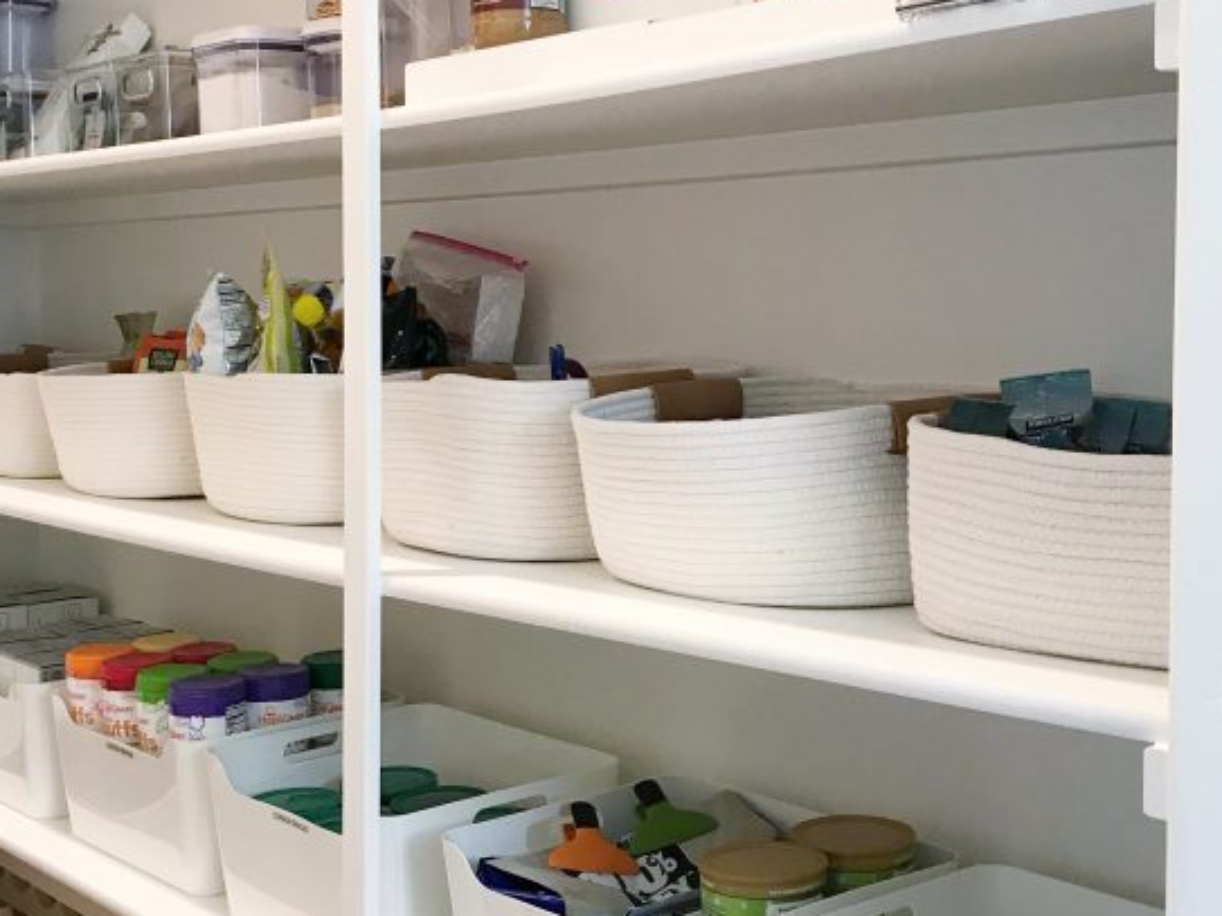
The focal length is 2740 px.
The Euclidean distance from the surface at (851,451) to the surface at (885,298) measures one foot.
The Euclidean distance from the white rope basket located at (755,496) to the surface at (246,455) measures two feet.
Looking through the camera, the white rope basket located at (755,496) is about seven feet away.
